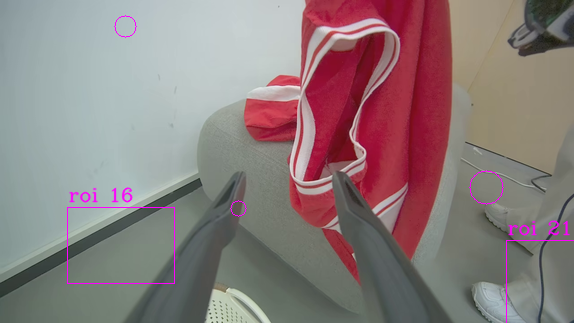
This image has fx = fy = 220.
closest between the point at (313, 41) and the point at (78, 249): point at (313, 41)
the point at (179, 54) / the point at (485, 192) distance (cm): 131
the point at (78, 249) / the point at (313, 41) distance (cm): 71
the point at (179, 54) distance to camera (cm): 52
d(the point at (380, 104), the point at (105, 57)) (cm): 53
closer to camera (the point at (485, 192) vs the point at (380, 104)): point at (380, 104)
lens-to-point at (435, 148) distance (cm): 19
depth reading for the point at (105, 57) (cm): 41
